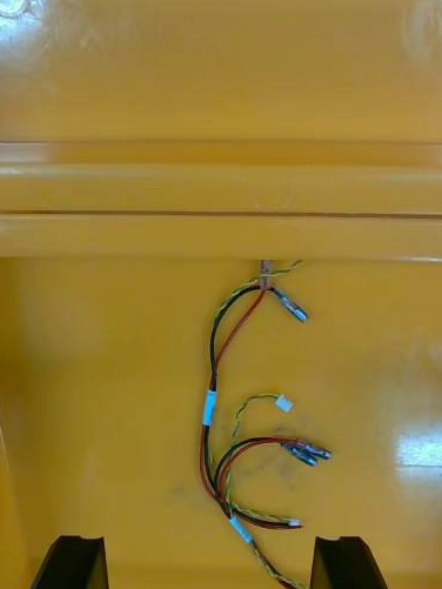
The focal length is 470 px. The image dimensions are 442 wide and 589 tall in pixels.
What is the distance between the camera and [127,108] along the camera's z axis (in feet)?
0.658

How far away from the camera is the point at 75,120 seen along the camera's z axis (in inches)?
7.98

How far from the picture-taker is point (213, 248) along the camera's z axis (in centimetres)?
15.6

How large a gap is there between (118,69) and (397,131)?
12.0 cm

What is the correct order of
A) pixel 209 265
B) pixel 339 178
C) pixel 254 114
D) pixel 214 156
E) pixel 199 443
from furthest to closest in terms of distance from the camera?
pixel 199 443 > pixel 209 265 > pixel 254 114 > pixel 214 156 > pixel 339 178

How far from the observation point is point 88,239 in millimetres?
155

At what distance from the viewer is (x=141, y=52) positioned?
0.193 metres

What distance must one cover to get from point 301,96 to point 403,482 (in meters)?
0.216

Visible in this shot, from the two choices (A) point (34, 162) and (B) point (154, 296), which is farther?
(B) point (154, 296)

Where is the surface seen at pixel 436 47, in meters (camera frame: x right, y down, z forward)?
(0.086, -0.098, 0.192)

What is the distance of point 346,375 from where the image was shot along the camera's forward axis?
0.241 metres

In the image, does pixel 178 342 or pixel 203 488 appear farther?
pixel 203 488

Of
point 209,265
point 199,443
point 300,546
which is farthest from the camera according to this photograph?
point 300,546

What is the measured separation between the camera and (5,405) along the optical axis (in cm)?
25.3

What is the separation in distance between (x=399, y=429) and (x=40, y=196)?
0.704 ft

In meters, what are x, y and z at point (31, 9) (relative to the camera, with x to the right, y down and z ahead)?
(-0.076, -0.113, 0.189)

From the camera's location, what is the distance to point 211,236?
154 millimetres

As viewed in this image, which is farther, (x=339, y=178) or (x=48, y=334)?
(x=48, y=334)

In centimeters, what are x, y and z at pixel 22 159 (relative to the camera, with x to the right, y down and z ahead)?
(-6.9, -4.7, 16.3)

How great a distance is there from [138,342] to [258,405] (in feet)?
0.237

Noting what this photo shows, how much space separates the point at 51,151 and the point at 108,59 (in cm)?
4.6

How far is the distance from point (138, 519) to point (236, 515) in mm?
62

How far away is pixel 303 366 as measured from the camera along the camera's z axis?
0.785 ft
